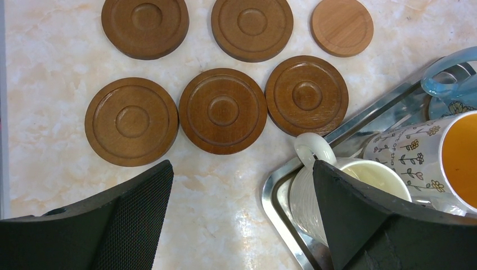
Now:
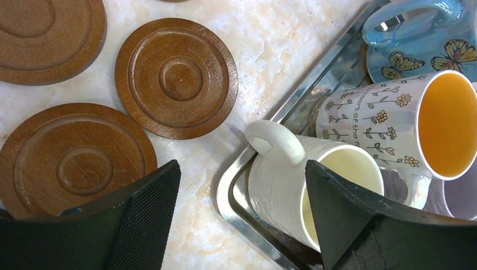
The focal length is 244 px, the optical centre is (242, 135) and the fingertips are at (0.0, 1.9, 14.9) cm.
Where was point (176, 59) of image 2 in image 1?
[311, 83]
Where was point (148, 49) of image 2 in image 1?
[299, 69]
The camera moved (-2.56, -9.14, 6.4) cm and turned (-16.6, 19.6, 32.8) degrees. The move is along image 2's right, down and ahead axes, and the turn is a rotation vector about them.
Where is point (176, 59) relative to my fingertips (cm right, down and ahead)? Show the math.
Same point in image 1: (311, 83)
Lens distortion: small
With the camera's turn undone = (311, 83) rotated by (16.6, -19.6, -32.8) degrees = (168, -3)
Shift in y = -3 - 59 = -62 px
Pixels from centre = -3 - 135 = -138 px
Depth = (focal length * move down - pixels from centre * move ahead) / shift = (244 * (-9.14) - (-138) * 6.4) / (-62) = (-2230.16 - (-883.2)) / (-62) = -1346.96 / (-62) = 21.7 cm
Right of the camera = (x - centre x) * depth / focal length = (176 - 242) * 21.7 / 244 = -5.9 cm
Down from the camera = (y - centre y) * depth / focal length = (59 - 135) * 21.7 / 244 = -6.8 cm
From the fingertips = (right, down, depth) - fingertips = (-5.9, -6.8, 21.7) - (0.0, 1.9, 14.9) = (-5.9, -8.7, 6.8) cm
Is that point where the fingertips would close? no
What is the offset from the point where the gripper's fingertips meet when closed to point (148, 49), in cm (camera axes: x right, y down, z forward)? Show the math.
Same point in image 1: (299, 69)
Lens distortion: small
With the camera's turn undone = (299, 69) rotated by (16.6, -19.6, -32.8) degrees = (147, -13)
Shift in y = -13 - 49 = -62 px
Pixels from centre = -13 - 135 = -148 px
Depth = (focal length * move down - pixels from centre * move ahead) / shift = (244 * (-9.14) - (-148) * 6.4) / (-62) = (-2230.16 - (-947.2)) / (-62) = -1282.96 / (-62) = 20.7 cm
Right of the camera = (x - centre x) * depth / focal length = (148 - 242) * 20.7 / 244 = -8.0 cm
Down from the camera = (y - centre y) * depth / focal length = (49 - 135) * 20.7 / 244 = -7.3 cm
From the fingertips = (right, down, depth) - fingertips = (-8.0, -7.3, 20.7) - (0.0, 1.9, 14.9) = (-8.0, -9.2, 5.8) cm
Is that point where the fingertips would close? no
